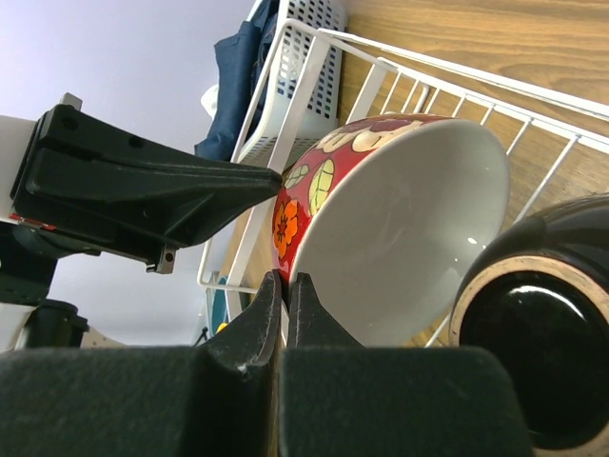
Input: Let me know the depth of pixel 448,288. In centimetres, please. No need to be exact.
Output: About 18 centimetres
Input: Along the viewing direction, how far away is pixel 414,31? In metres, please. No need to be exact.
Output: About 0.36 metres
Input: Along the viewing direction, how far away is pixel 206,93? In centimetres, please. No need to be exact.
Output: About 71 centimetres
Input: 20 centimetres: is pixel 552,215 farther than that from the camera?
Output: No
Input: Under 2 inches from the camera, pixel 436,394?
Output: Yes
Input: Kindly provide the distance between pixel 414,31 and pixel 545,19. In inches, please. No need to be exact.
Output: About 6 inches
